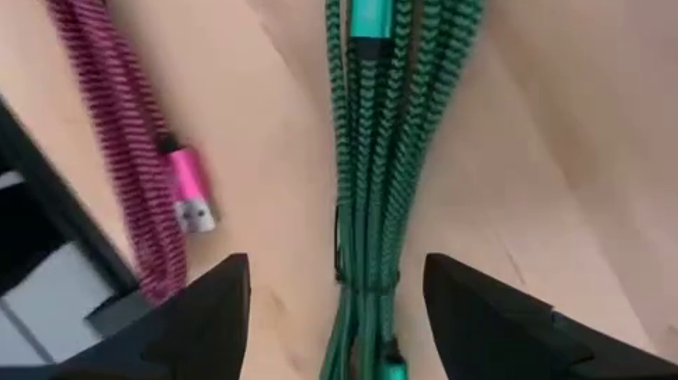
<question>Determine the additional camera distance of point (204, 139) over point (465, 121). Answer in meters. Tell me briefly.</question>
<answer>Depth difference is 0.023 metres.</answer>
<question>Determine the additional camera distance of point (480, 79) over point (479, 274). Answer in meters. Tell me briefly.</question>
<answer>Depth difference is 0.024 metres.</answer>
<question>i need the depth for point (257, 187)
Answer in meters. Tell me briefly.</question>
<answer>Approximately 0.151 metres.</answer>
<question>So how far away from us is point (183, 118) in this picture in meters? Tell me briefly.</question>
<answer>Point (183, 118) sits about 0.147 metres away.</answer>
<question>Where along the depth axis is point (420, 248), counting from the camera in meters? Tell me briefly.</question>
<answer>Looks like 0.145 metres.</answer>
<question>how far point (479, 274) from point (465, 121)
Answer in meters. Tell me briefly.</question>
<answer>That's roughly 0.046 metres.</answer>
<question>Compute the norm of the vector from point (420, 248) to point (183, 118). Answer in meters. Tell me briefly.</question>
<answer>Roughly 0.087 metres in a straight line.</answer>
